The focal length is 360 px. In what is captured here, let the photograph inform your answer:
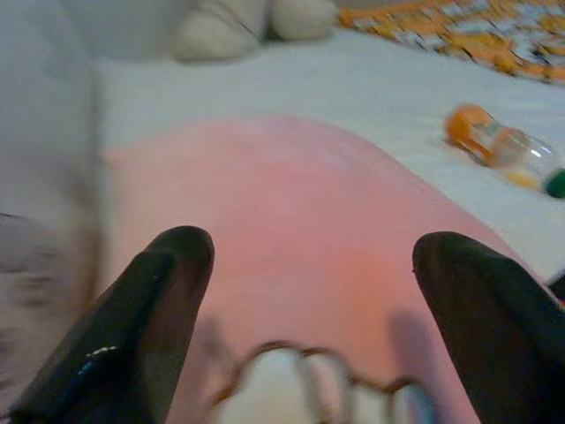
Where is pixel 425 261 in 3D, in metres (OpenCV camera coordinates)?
(0.038, 0.013, 0.100)

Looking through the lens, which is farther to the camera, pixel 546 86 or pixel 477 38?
pixel 477 38

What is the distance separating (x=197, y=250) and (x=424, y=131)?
1.888 feet

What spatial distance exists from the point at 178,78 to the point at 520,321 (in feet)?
3.072

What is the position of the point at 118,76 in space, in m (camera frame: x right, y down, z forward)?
(-0.425, -0.345, 0.904)

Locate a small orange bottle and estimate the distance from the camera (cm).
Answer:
(499, 148), 49.9 cm

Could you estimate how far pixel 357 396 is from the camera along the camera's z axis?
0.415 ft

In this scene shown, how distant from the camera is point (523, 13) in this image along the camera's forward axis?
1.166m

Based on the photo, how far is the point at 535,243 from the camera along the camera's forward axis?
1.231 ft

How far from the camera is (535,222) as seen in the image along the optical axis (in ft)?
1.319

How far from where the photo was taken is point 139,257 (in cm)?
7.5

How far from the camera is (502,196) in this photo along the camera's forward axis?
0.443 meters

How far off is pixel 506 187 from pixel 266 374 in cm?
44.6

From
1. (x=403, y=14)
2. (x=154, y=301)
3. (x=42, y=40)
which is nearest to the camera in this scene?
(x=154, y=301)

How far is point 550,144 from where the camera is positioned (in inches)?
21.29

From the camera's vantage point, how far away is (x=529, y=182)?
1.521ft

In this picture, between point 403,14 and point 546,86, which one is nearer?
point 546,86
